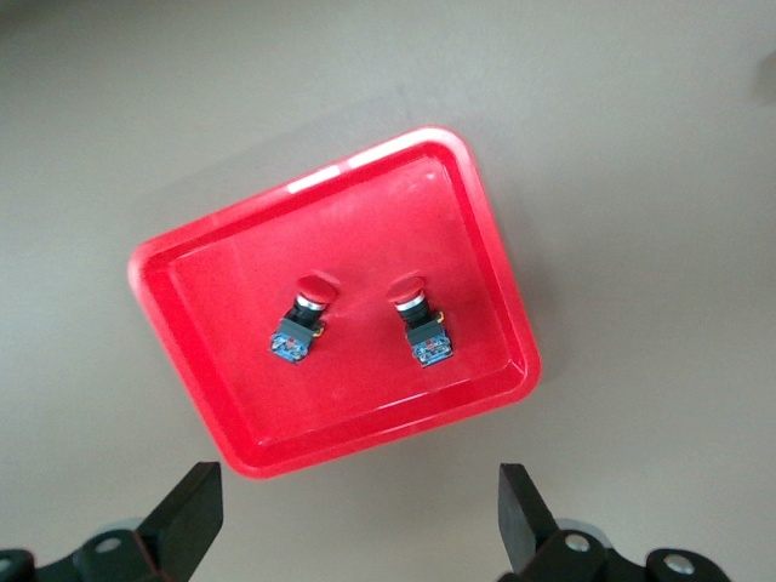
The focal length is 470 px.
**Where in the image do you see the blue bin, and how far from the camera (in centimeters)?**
There isn't a blue bin in this view.

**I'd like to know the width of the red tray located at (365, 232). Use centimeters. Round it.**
My estimate is 33 cm.

